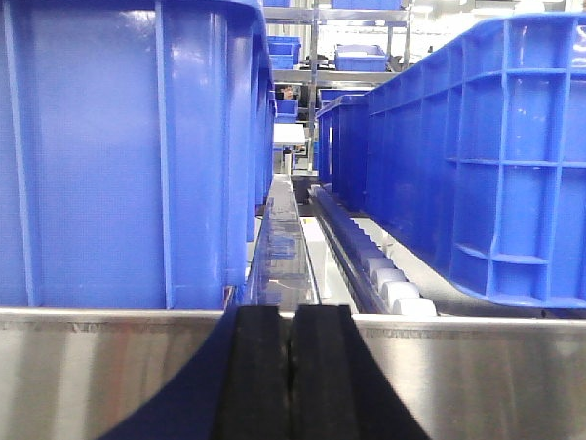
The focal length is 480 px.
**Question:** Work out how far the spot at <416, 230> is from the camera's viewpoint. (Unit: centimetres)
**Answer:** Approx. 40.5cm

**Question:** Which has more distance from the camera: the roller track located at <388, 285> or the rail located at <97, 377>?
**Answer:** The roller track

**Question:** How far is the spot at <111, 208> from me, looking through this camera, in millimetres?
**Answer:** Approx. 227mm

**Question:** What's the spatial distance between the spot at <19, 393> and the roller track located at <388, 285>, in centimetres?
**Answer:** Approx. 22.4cm

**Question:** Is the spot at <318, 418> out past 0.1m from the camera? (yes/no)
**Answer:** No

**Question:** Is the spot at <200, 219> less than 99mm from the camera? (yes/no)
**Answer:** No

